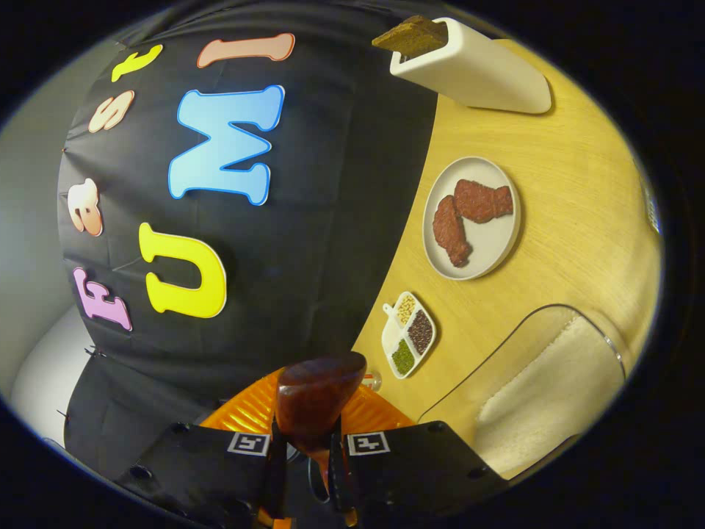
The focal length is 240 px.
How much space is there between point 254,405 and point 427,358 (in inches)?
14.27

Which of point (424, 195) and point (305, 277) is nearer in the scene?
point (424, 195)

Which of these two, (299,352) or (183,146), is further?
(299,352)

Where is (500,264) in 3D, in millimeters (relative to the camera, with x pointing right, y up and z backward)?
(201, 2, -273)

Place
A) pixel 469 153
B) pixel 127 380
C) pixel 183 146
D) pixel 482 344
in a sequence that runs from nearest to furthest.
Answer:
1. pixel 482 344
2. pixel 469 153
3. pixel 183 146
4. pixel 127 380

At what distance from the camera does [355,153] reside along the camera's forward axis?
1.608 ft

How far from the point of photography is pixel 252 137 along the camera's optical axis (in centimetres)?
43.3

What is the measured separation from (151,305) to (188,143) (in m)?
0.570

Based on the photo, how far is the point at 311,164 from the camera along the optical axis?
48.6cm

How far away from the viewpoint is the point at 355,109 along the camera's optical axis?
44.3 cm

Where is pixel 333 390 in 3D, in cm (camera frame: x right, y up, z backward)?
(-0.4, -4.6, -6.7)

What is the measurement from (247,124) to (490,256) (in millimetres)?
568

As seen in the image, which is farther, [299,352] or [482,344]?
[299,352]

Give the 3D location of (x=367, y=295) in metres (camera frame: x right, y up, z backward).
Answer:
(0.043, -0.098, -0.650)

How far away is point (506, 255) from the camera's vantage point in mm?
249

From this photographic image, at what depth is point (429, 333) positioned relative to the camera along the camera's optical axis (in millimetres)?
377

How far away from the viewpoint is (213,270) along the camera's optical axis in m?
0.528

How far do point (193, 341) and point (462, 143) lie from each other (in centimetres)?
94.6

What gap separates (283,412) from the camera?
0.216 feet

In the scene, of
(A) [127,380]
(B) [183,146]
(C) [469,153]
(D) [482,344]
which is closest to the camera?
(D) [482,344]

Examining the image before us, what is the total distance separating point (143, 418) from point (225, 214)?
3.387ft

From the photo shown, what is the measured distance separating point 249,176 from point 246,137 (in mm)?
114

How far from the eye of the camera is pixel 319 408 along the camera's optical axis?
0.066 m
